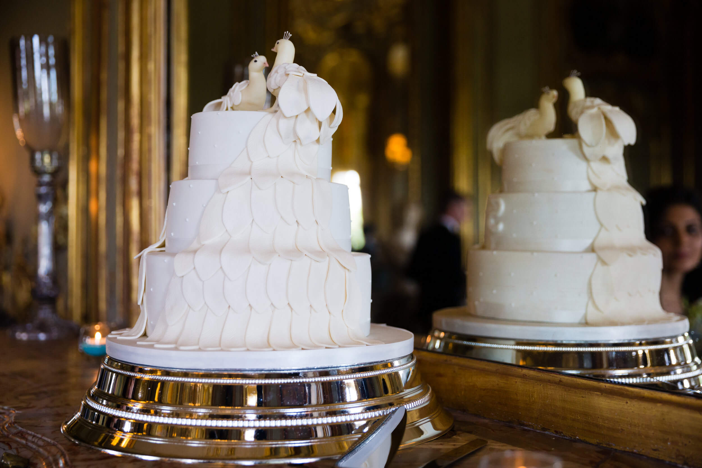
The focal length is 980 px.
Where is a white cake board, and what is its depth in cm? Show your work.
Position in the image: (264, 359)
Opposite edges: (109, 355), (412, 349)
Apparent size = √((412 - 109)² + (355 - 349)²) = 303 px
Physical size ≈ 35.1 cm
Distance from the camera = focal length × physical size / apparent size = 980 × 35.1 / 303 = 113.5 cm
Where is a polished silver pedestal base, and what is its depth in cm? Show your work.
Position in the image: (249, 410)
Opposite edges: (61, 427), (437, 405)
Apparent size = √((437 - 61)² + (427 - 405)²) = 377 px
Physical size ≈ 42.9 cm
Distance from the camera = focal length × physical size / apparent size = 980 × 42.9 / 377 = 111.5 cm
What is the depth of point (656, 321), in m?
1.264
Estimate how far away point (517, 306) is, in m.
1.361
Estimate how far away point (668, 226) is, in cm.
130.2
